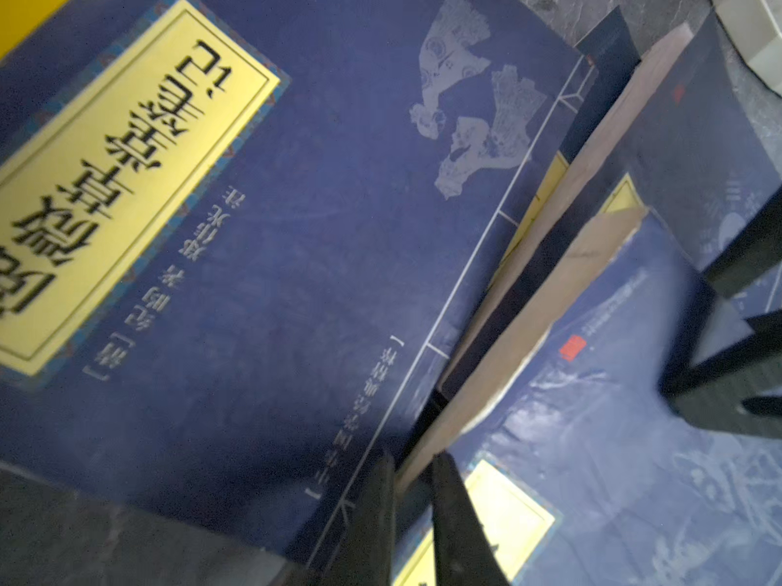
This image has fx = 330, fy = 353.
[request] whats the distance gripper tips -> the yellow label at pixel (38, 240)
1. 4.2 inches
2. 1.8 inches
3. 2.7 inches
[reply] 1
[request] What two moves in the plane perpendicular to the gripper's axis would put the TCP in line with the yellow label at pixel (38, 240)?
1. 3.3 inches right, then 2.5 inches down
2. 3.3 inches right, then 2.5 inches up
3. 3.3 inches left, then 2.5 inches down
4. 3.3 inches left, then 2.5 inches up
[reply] 4
